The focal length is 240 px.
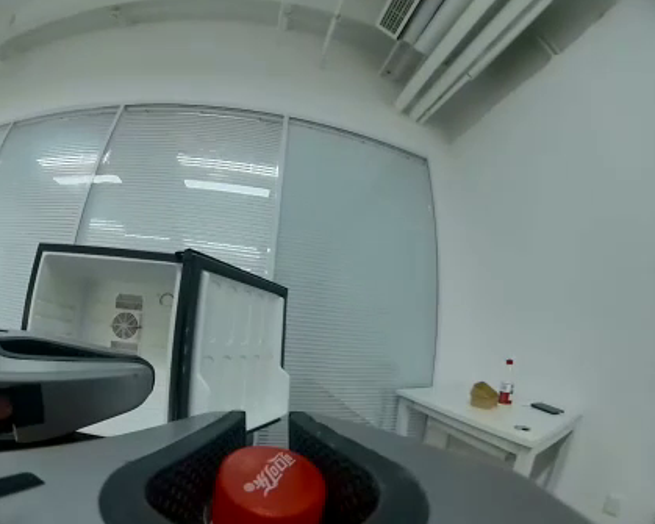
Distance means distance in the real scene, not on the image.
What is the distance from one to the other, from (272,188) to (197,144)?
1.680ft

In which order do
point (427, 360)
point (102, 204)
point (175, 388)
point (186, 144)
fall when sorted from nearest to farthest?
1. point (175, 388)
2. point (102, 204)
3. point (186, 144)
4. point (427, 360)

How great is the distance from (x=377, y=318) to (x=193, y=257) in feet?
3.55

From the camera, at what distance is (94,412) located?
5.8 cm

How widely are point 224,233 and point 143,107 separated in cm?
106.0

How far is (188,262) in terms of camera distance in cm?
44.1

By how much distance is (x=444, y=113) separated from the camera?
1.98 m

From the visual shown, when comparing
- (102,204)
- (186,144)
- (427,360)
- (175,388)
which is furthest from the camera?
(427,360)

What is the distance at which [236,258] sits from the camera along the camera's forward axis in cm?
110.6

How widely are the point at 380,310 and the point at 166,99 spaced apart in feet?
6.03

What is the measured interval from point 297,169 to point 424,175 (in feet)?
3.08

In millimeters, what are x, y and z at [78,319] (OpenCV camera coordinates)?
(-729, 150, 441)

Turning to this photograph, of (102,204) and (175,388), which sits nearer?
(175,388)

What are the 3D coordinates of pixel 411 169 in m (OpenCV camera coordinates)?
(0.604, -0.647, 1.668)

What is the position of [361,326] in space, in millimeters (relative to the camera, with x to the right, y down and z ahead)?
(193, 341, 1266)

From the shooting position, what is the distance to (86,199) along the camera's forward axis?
86.3cm

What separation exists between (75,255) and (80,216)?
0.90 metres

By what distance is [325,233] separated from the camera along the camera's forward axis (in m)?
1.31

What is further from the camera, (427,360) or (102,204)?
(427,360)

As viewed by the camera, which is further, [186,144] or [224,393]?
[186,144]

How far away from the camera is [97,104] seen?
0.97 m

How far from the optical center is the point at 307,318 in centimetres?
116.6

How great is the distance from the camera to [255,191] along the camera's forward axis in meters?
1.22
